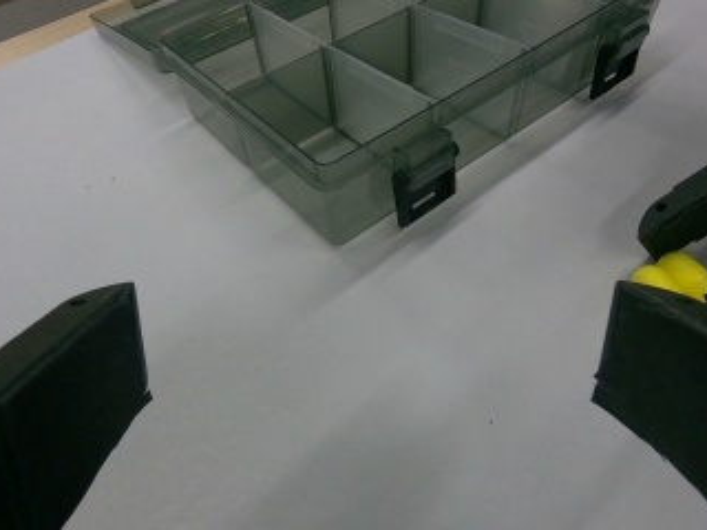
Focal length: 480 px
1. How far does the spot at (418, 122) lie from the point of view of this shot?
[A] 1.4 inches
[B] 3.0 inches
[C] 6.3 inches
[C]
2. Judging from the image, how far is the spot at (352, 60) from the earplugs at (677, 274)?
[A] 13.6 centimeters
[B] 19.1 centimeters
[A]
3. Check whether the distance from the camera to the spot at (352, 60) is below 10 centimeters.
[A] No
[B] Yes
[A]
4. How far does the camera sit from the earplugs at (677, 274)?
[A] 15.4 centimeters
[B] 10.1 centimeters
[A]
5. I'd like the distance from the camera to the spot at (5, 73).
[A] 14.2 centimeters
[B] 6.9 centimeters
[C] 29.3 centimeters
[C]
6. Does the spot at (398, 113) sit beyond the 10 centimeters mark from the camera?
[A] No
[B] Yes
[B]
